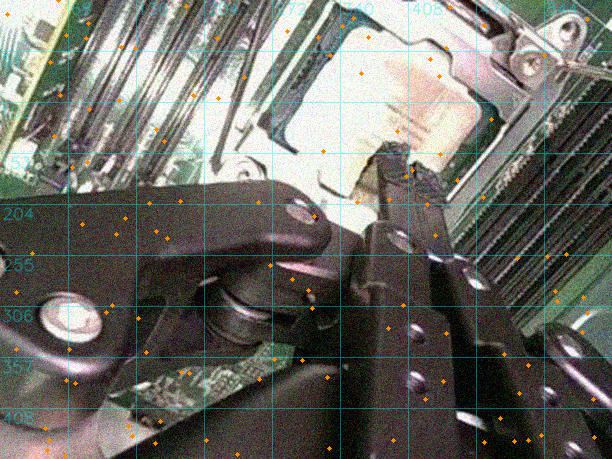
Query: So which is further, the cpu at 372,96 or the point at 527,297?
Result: point at 527,297
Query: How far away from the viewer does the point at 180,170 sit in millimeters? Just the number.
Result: 201
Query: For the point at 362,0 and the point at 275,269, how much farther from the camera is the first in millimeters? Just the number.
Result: 64
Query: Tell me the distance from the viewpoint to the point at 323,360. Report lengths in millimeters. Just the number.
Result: 106
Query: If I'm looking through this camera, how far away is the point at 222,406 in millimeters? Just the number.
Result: 77
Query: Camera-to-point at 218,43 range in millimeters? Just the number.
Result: 182
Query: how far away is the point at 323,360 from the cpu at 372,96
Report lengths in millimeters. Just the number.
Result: 95
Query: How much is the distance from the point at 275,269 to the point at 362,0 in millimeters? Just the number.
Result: 92
